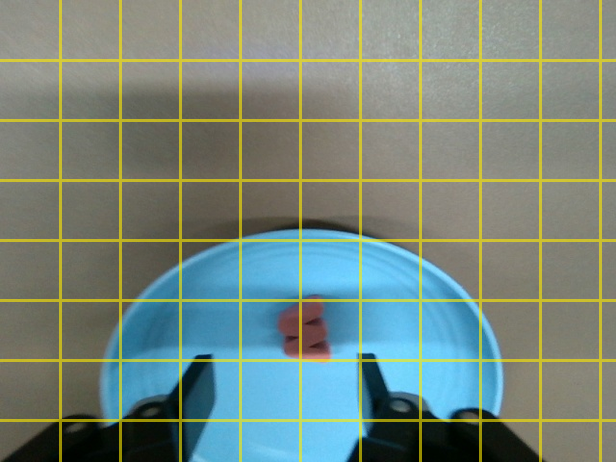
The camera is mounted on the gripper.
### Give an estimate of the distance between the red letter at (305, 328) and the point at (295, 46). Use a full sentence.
The red letter at (305, 328) and the point at (295, 46) are 12.7 centimetres apart.

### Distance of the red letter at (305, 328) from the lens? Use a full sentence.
The z-distance from the camera to the red letter at (305, 328) is 18.4 centimetres.

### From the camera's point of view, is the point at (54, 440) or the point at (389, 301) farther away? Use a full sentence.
When the point at (389, 301) and the point at (54, 440) are compared by camera distance, the farther is the point at (389, 301).

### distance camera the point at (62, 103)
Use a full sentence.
The range from the camera to the point at (62, 103) is 15.6 centimetres.

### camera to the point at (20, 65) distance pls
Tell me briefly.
The point at (20, 65) is at a depth of 15.1 centimetres.

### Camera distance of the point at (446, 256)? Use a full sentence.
The point at (446, 256) lies at roughly 18.3 centimetres from the camera.

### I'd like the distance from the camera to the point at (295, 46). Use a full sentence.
The point at (295, 46) appears at a camera distance of 14.9 centimetres.

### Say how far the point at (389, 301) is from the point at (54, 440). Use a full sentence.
Taking depth into account, the point at (389, 301) and the point at (54, 440) are 13.8 centimetres apart.

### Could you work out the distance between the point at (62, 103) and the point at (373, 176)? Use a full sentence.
A straight line from the point at (62, 103) to the point at (373, 176) would be 13.8 centimetres long.

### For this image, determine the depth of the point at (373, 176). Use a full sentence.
The point at (373, 176) lies at roughly 16.8 centimetres from the camera.

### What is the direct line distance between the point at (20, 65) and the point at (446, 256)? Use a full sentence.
The vector from the point at (20, 65) to the point at (446, 256) has a length of 20.4 centimetres.

